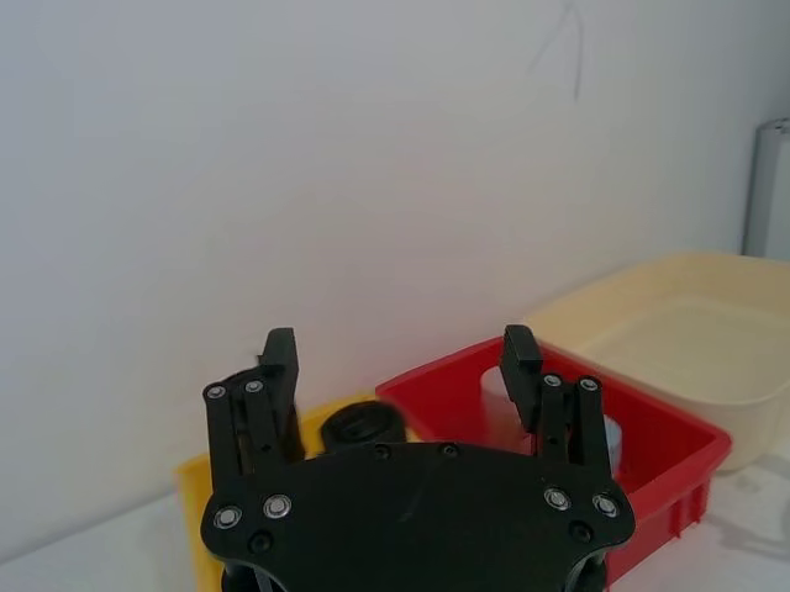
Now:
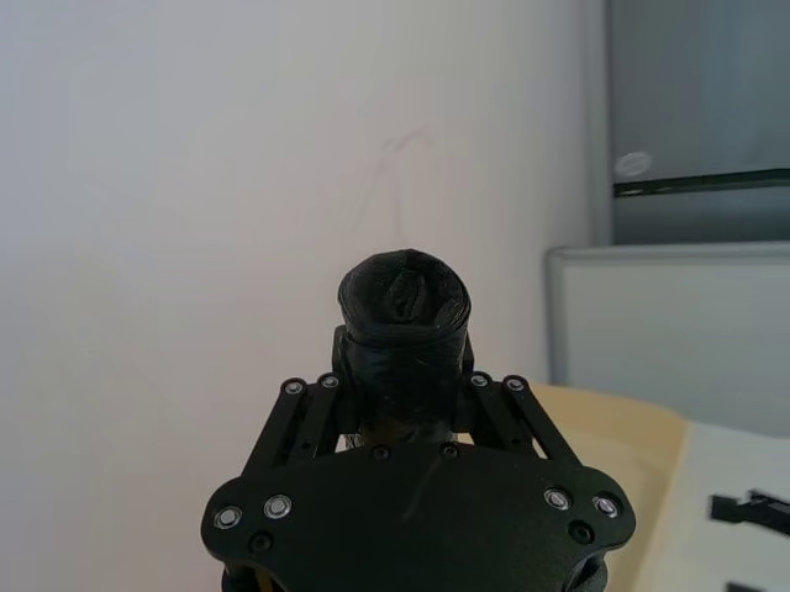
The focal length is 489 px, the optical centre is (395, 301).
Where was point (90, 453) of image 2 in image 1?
[292, 213]
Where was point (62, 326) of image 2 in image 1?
[280, 105]
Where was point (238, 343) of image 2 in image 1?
[407, 152]
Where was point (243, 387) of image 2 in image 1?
[408, 193]
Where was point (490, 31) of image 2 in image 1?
out of view
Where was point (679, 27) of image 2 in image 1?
out of view
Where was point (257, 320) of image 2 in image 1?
[425, 134]
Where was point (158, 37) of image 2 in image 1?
out of view
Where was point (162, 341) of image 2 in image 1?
[348, 134]
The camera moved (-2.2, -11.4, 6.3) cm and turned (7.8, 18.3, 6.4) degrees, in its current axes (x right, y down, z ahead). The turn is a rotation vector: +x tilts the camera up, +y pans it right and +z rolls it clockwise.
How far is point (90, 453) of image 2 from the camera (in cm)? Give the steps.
Same point in image 1: (292, 213)
Lens distortion: small
With the camera's turn undone = (292, 213) rotated by (-7.8, -18.3, -6.4) degrees = (107, 297)
Disparity in y = 297 - 453 = -156 px
Pixels from centre = 297 - 301 = -4 px
Depth = (focal length · move down - pixels from centre · move ahead) / disparity = (489 · (-11.4) - (-4) · 6.3) / (-156) = (-5574.6 - (-25.2)) / (-156) = -5549.4 / (-156) = 35.6 cm
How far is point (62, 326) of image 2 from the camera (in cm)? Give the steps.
Same point in image 1: (280, 105)
Lens distortion: small
With the camera's turn undone = (280, 105) rotated by (-7.8, -18.3, -6.4) degrees = (84, 181)
Disparity in y = 181 - 326 = -145 px
Pixels from centre = 181 - 301 = -120 px
Depth = (focal length · move down - pixels from centre · move ahead) / disparity = (489 · (-11.4) - (-120) · 6.3) / (-145) = (-5574.6 - (-756)) / (-145) = -4818.6 / (-145) = 33.2 cm
